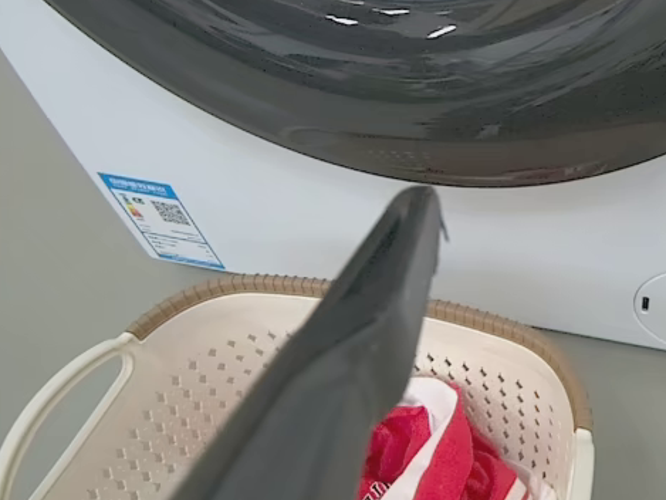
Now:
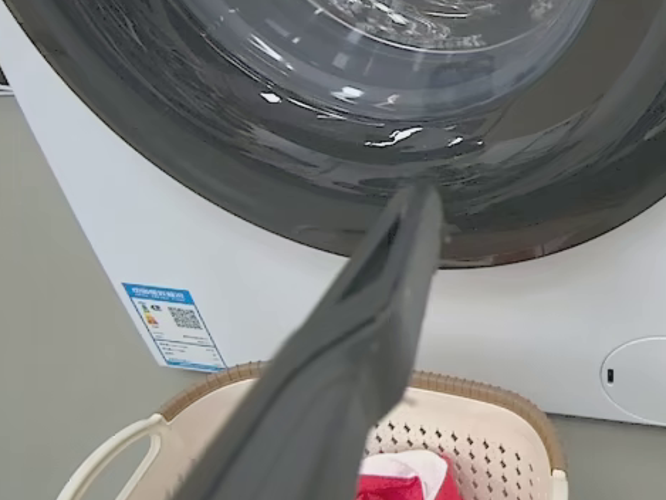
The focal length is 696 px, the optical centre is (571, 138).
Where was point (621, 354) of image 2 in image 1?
[658, 283]
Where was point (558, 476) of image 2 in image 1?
[582, 435]
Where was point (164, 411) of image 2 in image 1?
[135, 329]
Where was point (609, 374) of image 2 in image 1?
[644, 302]
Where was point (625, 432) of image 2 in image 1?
[656, 358]
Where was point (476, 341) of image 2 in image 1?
[491, 265]
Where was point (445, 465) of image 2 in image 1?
[455, 395]
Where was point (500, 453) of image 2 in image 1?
[517, 389]
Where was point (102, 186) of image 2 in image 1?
[51, 67]
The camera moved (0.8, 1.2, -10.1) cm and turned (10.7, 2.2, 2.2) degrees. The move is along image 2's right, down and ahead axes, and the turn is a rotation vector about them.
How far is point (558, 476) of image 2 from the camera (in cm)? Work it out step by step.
Match in image 1: (582, 435)
Lens distortion: small
Without the rotation = (582, 435) rotated by (-10.7, -2.2, -2.2) degrees = (570, 604)
Shift in y = 604 − 476 = 128 px
Pixels from centre = 604 − 138 = 466 px
Depth = (focal length × move down − pixels from centre × move ahead) / shift = (696 × 1.2 − 466 × (-10.1)) / 128 = (835.2 − (-4706.6)) / 128 = 5541.8 / 128 = 43.3 cm
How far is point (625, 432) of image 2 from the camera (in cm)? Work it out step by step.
Match in image 1: (656, 358)
Lens distortion: small
Without the rotation = (656, 358) rotated by (-10.7, -2.2, -2.2) degrees = (646, 507)
Shift in y = 507 − 432 = 75 px
Pixels from centre = 507 − 138 = 369 px
Depth = (focal length × move down − pixels from centre × move ahead) / shift = (696 × 1.2 − 369 × (-10.1)) / 75 = (835.2 − (-3726.9)) / 75 = 4562.1 / 75 = 60.8 cm
